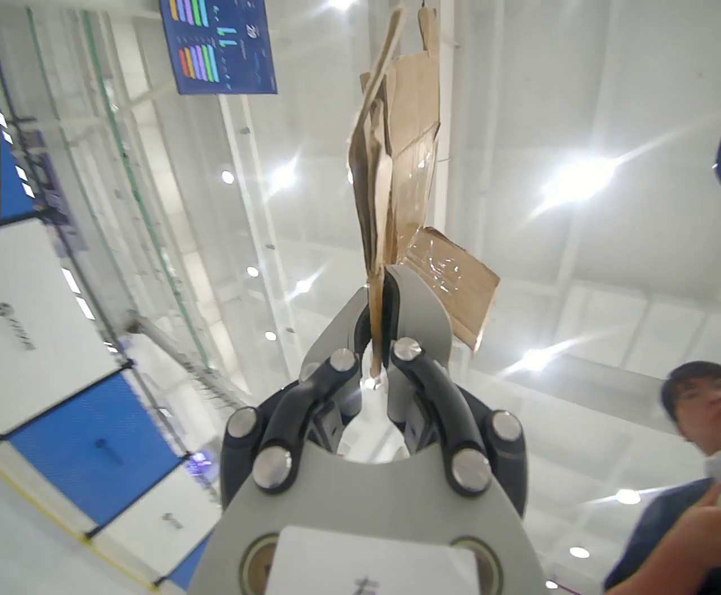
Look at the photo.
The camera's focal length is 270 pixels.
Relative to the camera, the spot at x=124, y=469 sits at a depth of 2.54 m.
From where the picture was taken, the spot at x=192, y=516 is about 3.33 m away.
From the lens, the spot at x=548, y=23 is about 2.75 m away.
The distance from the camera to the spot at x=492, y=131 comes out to 3.43 m.
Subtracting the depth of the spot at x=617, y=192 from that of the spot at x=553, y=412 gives 1.10 m.
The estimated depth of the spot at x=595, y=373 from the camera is 3.78 m.
